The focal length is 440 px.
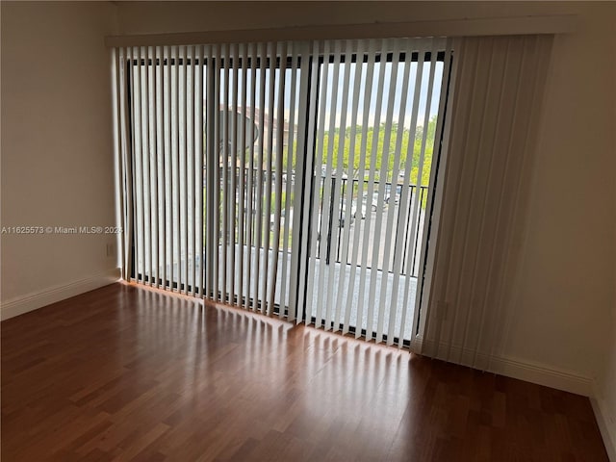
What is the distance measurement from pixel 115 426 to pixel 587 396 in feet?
8.92

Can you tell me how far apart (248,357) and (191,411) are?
0.66 m

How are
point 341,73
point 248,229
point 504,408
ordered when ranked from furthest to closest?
point 248,229 → point 341,73 → point 504,408

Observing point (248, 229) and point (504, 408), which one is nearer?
point (504, 408)

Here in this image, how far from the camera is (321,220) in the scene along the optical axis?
323cm

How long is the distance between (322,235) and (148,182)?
172 centimetres

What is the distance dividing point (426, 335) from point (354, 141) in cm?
143

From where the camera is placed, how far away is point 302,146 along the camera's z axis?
10.5ft

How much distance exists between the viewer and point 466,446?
7.15ft

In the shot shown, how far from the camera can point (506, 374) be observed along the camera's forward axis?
2.88 m

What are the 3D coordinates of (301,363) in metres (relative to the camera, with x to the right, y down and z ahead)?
(-0.04, 0.88, 2.89)

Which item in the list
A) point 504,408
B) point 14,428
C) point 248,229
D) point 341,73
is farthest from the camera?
point 248,229

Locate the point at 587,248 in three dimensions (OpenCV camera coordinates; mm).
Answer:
(1648, 105, 2578)

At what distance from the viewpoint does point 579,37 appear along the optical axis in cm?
243

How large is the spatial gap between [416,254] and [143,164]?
8.12 ft

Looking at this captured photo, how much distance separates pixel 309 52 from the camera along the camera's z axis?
304cm

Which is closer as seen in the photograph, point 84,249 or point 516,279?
point 516,279

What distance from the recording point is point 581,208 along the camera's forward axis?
2551 mm

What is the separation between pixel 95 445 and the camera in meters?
2.03

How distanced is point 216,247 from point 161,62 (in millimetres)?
1585

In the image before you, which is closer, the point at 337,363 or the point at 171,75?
the point at 337,363

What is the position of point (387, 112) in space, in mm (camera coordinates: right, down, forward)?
(517, -774, 2848)

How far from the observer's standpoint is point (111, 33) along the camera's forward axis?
375 cm
